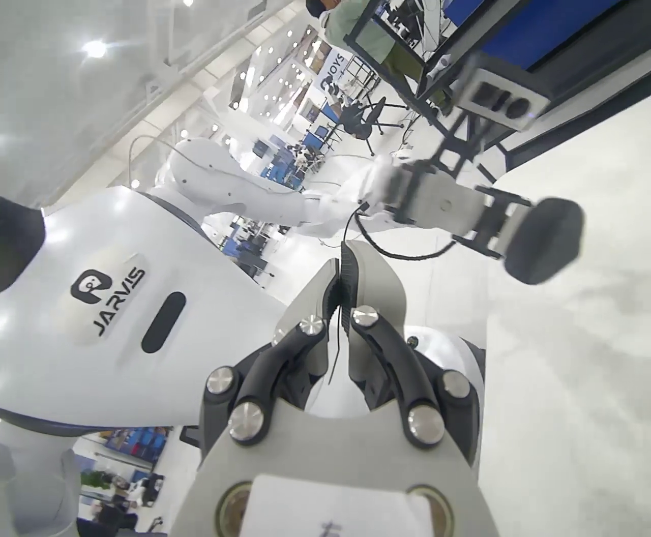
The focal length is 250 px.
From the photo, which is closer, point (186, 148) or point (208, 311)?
point (208, 311)

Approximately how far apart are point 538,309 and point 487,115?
0.895 ft

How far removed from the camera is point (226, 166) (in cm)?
40.4

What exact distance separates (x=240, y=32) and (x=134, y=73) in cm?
227.6

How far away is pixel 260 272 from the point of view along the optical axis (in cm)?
487.2

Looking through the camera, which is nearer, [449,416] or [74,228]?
[449,416]

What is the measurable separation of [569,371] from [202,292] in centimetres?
44.5

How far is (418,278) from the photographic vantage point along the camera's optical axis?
1624 millimetres

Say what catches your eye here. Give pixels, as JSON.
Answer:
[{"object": "zip tie", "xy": [338, 344]}]

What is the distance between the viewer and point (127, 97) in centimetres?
381.8

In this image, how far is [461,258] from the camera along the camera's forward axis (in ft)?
4.641

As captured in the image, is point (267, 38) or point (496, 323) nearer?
point (496, 323)

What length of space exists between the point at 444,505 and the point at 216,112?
6.472m

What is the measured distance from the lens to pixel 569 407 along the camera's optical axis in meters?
0.240

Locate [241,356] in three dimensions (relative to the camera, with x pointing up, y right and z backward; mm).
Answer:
(-133, -115, -335)

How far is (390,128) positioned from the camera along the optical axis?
10.703 ft

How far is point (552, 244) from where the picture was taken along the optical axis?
143 mm

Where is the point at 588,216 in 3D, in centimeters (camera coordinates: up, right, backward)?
(6.2, 36.5, -31.2)
